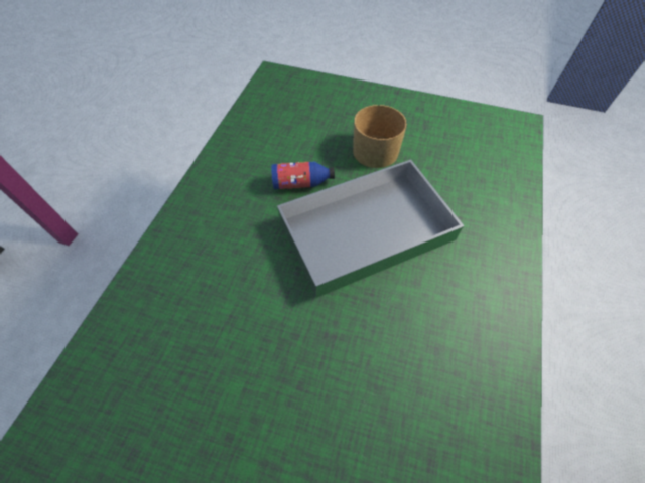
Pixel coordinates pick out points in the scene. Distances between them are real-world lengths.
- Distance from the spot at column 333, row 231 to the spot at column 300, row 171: 173 millimeters
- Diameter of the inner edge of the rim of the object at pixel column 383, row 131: 130 millimeters
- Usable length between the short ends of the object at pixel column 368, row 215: 353 millimeters
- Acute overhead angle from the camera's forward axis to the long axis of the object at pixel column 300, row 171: 85 degrees
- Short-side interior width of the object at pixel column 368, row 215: 216 millimeters
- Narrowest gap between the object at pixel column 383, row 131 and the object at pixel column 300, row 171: 90 millimeters
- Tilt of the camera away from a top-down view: 32 degrees
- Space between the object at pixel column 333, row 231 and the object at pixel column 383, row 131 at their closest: 48 millimeters
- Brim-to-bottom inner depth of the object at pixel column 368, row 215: 54 millimeters
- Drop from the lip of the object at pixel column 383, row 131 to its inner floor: 100 millimeters
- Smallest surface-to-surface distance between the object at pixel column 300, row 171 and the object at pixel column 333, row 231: 47 millimeters
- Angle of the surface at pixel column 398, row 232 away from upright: 90 degrees
